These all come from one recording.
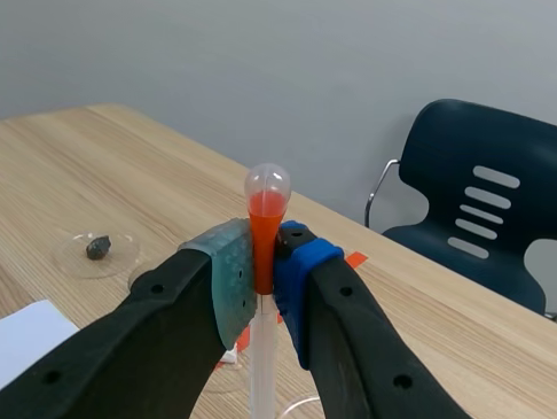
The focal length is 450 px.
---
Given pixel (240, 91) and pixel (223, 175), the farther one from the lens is pixel (240, 91).
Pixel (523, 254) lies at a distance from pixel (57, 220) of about 1.062 metres.
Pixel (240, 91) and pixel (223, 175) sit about 0.500 metres from each other.
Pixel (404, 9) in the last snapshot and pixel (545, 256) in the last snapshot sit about 0.781 metres from each other.
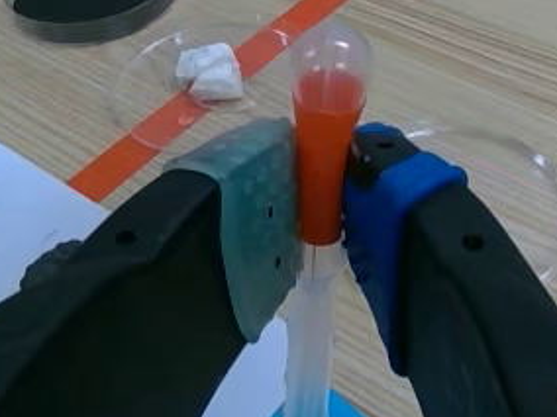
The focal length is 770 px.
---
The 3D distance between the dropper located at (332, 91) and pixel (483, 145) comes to 0.216 metres.
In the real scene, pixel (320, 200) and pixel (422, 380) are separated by 0.034 metres, point to point.
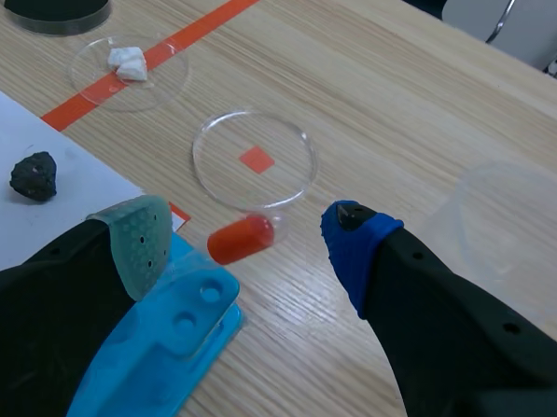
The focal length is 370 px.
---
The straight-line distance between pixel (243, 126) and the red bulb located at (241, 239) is 0.184 metres.
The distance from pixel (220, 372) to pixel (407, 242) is 0.142 metres.
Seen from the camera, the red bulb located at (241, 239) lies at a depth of 0.118 metres.
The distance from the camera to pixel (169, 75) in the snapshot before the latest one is 0.363 metres.
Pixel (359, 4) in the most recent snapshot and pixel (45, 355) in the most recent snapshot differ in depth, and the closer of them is pixel (45, 355) in the most recent snapshot.
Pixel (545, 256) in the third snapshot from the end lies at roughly 1.224 metres from the camera.
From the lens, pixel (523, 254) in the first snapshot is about 1.113 metres away.
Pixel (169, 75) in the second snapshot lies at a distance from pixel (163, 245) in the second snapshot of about 0.287 metres.
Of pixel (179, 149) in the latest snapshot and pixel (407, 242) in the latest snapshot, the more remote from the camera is pixel (179, 149) in the latest snapshot.
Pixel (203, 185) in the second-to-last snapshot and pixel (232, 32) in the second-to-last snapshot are 0.297 metres apart.
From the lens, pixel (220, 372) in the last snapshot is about 0.196 metres away.
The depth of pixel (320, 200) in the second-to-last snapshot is 0.118 metres.
